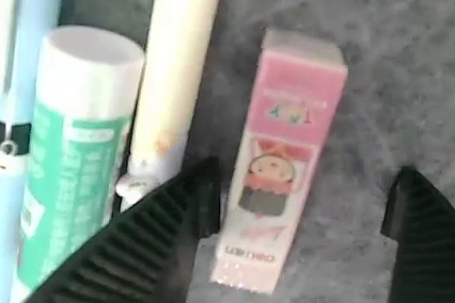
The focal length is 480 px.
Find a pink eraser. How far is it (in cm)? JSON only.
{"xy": [301, 77], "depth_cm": 9.5}
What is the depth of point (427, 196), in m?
0.109
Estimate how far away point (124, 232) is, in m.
0.094
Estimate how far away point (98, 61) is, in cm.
9.4
